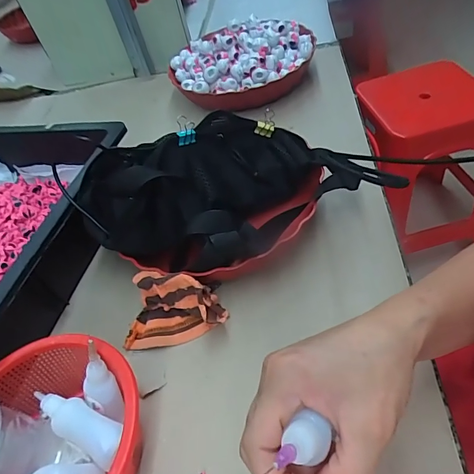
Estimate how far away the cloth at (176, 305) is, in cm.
37.5
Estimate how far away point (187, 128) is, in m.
0.404
